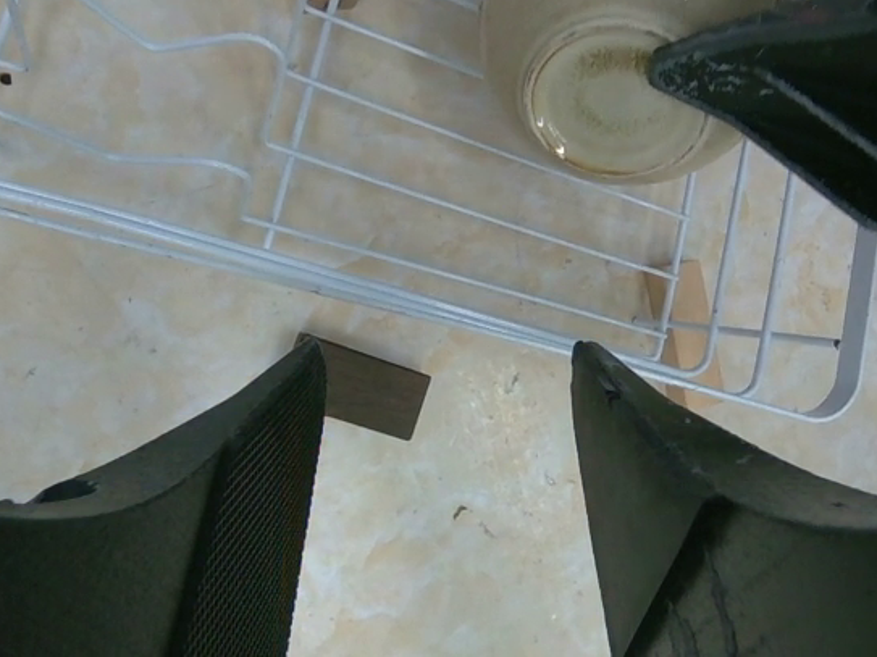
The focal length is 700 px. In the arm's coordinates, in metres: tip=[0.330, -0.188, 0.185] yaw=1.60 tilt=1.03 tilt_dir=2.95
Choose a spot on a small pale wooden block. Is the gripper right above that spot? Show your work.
Small pale wooden block: at (687, 341)
Where the gripper would land: (322, 356)
Error right in the picture ≈ 0.181 m
Error up in the picture ≈ 0.007 m
Picture right, in the arm's axes = (cos(yaw), sin(yaw)) = (cos(1.60), sin(1.60)) = (-0.029, 1.000)
Picture up, in the arm's axes = (-sin(yaw), cos(yaw)) = (-1.000, -0.029)
Move = error right × picture right + error up × picture up = 0.181 × (-0.029, 1.000) + 0.007 × (-1.000, -0.029) = (-0.012, 0.181) m
Goal = tip + move = (0.330, -0.188) + (-0.012, 0.181) = (0.318, -0.007) m
Length of the move = √((-0.012)² + 0.181²) = 0.181 m
Lined up (within 0.02 m)? 0.181 ≥ 0.02, so no
